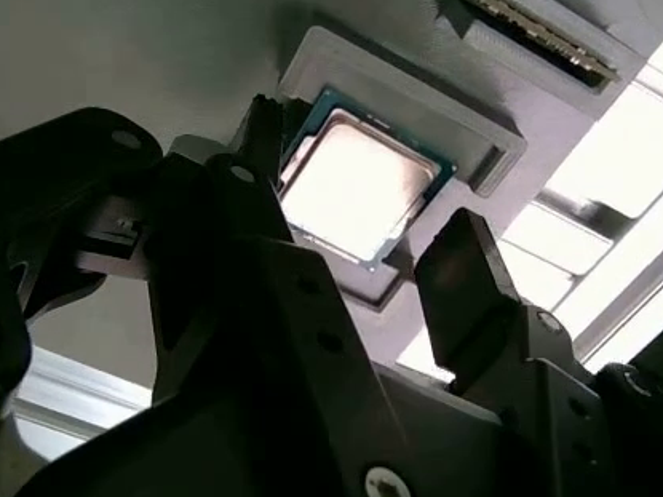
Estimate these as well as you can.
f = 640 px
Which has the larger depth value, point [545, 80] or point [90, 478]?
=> point [545, 80]
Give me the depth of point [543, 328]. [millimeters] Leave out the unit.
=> 122
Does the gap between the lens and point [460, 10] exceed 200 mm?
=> No
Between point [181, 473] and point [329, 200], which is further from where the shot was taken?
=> point [329, 200]
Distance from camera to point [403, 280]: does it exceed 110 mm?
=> Yes
